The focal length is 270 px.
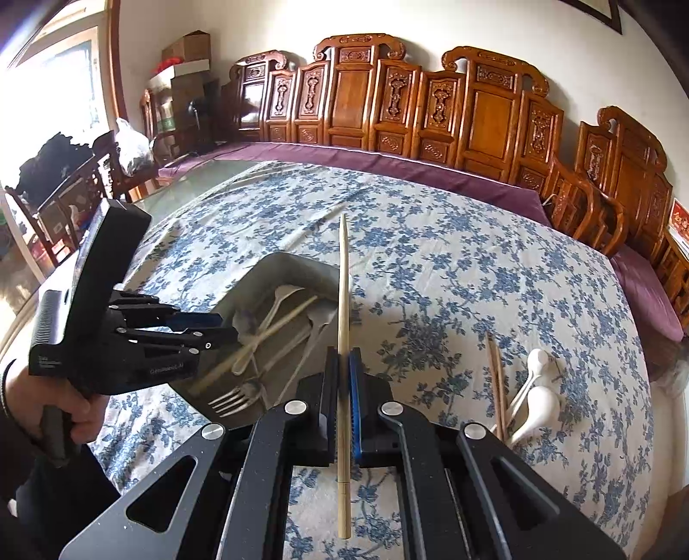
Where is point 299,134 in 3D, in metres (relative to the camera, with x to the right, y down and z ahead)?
(-0.255, -0.901, 1.329)

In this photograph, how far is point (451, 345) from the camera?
0.949 feet

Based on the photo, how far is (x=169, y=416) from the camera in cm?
21.8

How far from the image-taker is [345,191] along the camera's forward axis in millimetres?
571

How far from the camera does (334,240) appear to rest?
43.5 cm

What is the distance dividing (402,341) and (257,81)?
181.1 cm

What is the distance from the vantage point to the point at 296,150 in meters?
1.218

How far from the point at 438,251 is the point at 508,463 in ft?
1.309

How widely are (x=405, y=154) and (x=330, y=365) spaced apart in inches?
50.75

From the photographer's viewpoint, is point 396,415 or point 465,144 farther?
point 465,144

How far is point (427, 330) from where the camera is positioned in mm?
306

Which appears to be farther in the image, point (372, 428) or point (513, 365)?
point (513, 365)

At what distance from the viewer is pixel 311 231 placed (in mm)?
454

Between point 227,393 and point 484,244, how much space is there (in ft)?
1.540

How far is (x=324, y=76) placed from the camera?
1093 millimetres

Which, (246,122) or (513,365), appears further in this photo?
(246,122)

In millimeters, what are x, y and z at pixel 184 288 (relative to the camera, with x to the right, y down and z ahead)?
(-245, -4, 358)
